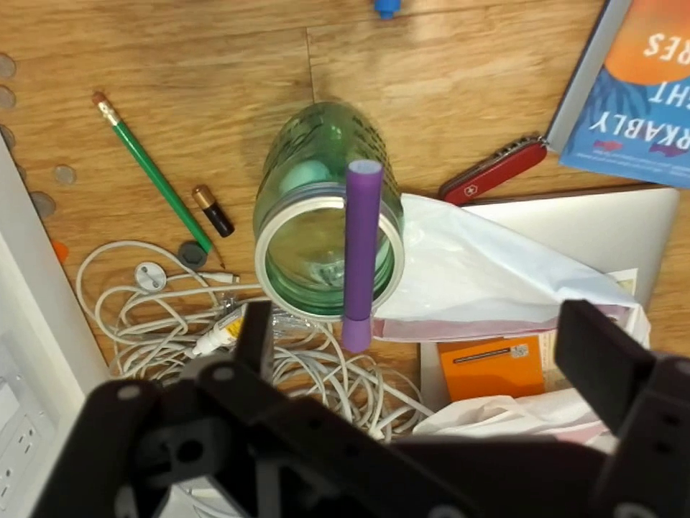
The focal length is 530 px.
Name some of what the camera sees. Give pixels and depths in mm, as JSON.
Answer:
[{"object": "purple marker", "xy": [361, 244], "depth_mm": 265}, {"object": "green pencil", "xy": [154, 173], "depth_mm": 435}, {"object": "white-and-pink bag", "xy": [484, 266], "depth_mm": 469}]

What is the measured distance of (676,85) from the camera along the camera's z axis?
0.385m

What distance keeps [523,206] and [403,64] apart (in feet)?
0.524

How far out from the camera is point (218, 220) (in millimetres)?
453

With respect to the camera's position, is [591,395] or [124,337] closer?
[591,395]

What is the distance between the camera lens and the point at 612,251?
19.12 inches

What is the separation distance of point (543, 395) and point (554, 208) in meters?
0.197

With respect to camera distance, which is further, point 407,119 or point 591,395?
point 407,119

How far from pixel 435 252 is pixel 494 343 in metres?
0.112

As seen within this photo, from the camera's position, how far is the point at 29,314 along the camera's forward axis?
17.46 inches

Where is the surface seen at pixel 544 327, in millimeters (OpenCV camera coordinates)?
(170, 59, 462)

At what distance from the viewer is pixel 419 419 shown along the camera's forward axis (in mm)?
558

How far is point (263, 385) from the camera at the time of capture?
110 mm

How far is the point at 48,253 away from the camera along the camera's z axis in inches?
18.46

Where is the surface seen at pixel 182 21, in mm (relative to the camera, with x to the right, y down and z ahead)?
(-119, -174, 381)

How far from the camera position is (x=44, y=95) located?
405 mm

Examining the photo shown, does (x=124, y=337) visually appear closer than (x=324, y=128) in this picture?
No

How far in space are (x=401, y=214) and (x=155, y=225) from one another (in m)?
0.251
